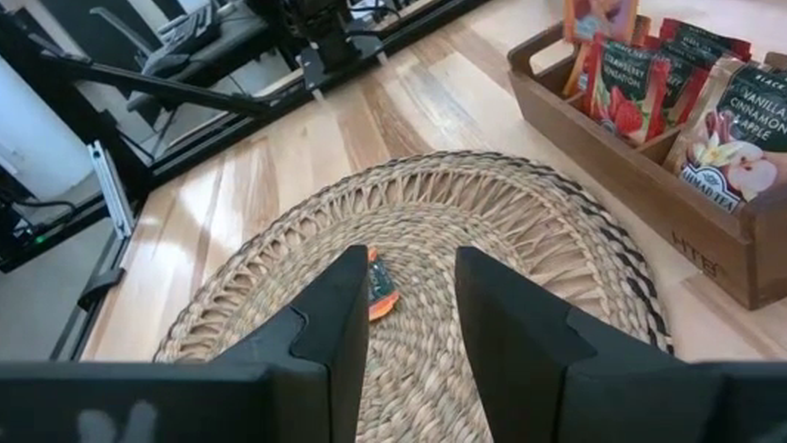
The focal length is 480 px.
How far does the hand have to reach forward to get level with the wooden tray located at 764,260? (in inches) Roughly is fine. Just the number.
3
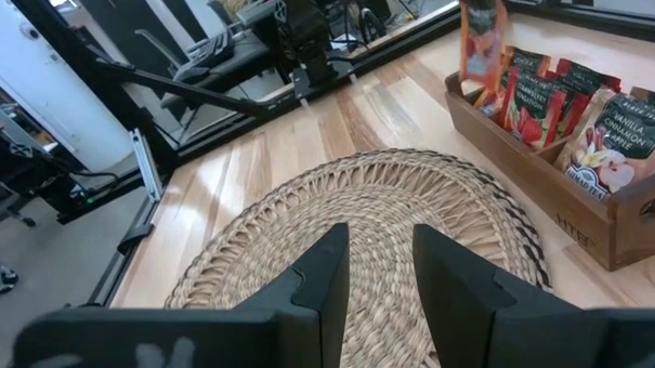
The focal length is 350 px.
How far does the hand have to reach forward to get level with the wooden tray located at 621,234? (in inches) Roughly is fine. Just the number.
3
